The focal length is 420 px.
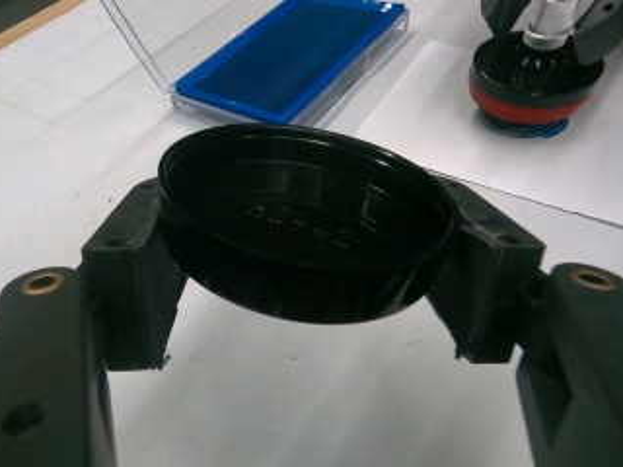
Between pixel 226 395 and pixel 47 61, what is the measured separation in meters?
0.325

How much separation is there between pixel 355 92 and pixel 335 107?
0.057ft

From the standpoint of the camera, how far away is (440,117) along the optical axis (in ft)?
0.736

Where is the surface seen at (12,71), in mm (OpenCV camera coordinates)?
(-243, -132, 322)

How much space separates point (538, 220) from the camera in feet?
0.584

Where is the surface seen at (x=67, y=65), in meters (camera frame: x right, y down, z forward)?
(-0.192, -0.132, 0.315)

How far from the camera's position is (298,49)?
25.8 centimetres

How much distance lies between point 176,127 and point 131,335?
0.200 m

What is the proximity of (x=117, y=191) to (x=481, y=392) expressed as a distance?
7.39 inches

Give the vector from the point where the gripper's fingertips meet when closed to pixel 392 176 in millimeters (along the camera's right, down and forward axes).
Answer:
(23, -9, -7)

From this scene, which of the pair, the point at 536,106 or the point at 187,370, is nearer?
the point at 187,370

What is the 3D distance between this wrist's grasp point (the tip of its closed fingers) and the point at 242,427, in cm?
7.5

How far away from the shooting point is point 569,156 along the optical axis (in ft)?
0.650

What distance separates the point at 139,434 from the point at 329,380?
0.066 m

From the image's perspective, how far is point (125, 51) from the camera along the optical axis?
12.47 inches

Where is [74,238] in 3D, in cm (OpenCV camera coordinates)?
(-11.5, 0.2, 19.6)

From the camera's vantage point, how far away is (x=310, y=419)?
0.446 ft

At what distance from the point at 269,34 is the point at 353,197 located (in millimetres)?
213

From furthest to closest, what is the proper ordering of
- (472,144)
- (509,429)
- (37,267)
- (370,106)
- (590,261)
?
(370,106) > (472,144) > (37,267) > (590,261) > (509,429)

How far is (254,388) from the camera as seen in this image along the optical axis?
0.144 m

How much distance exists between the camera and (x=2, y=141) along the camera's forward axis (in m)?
0.258

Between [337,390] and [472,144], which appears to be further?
[472,144]

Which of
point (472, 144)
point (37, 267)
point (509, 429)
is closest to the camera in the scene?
point (509, 429)

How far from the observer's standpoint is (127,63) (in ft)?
0.997

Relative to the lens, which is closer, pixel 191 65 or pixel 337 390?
pixel 337 390

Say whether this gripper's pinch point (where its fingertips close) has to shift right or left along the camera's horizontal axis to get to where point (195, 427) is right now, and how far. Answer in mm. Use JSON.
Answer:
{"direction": "left", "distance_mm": 34}

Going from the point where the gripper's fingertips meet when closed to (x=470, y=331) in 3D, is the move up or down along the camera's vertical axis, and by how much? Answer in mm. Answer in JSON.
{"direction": "down", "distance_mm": 22}
